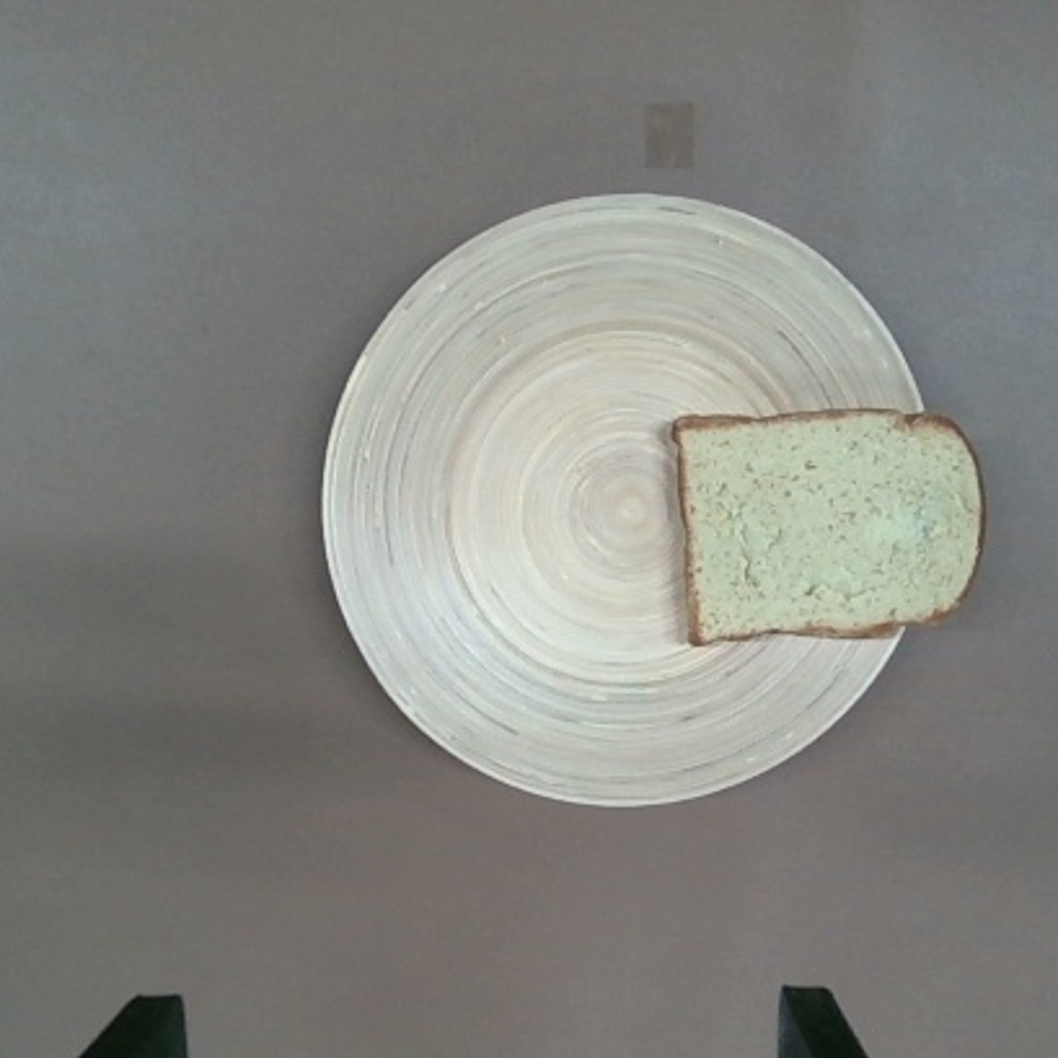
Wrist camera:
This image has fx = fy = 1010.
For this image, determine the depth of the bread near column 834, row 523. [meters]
Around 0.485 m
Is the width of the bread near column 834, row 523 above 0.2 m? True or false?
False
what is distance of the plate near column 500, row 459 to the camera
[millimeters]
Around 516 mm
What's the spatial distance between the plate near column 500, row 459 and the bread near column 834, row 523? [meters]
Around 0.170 m
